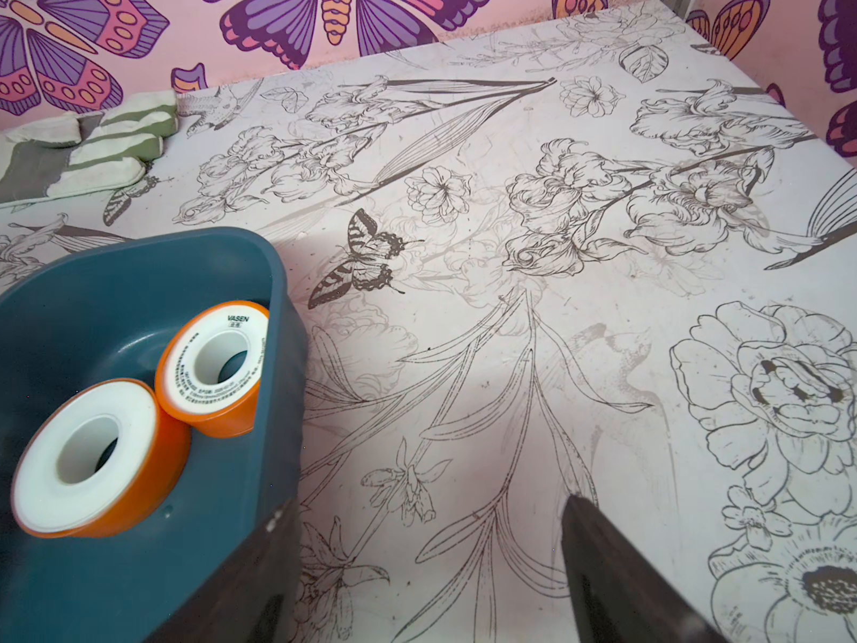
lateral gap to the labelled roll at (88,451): left: 18.8 cm
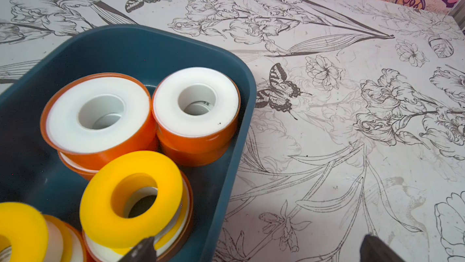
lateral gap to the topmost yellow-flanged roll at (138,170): left: 8.3 cm
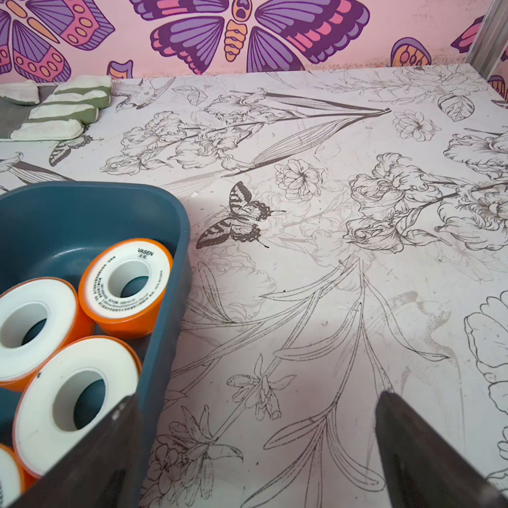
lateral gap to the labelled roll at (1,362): left: 16.3 cm
